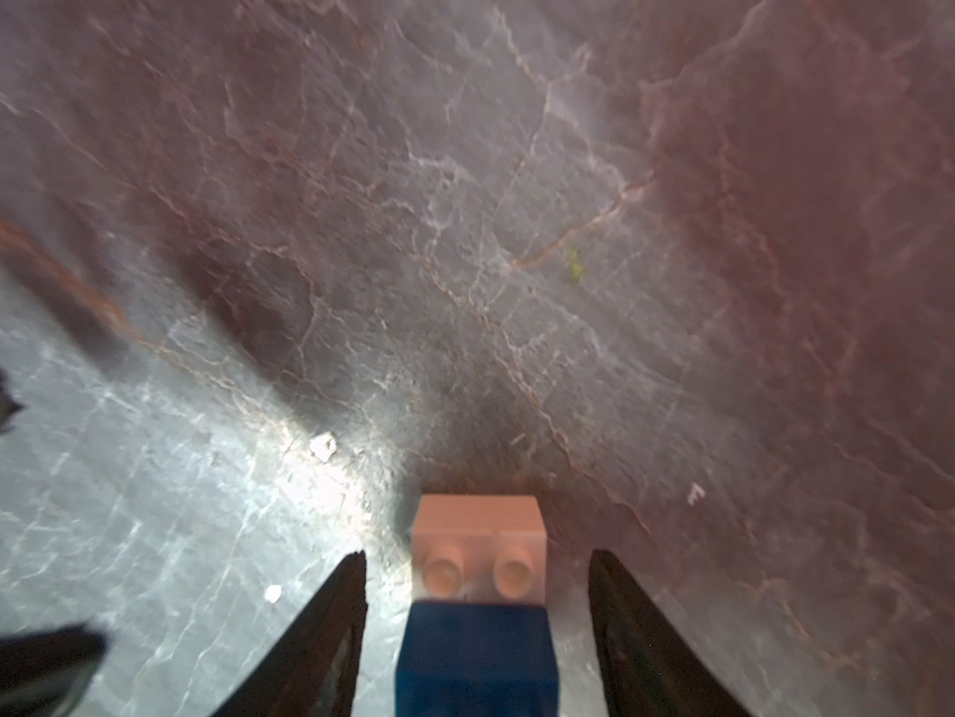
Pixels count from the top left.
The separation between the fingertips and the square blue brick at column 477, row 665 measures 0.02 m.
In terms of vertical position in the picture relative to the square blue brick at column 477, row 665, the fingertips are further up.
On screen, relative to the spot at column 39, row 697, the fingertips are higher.
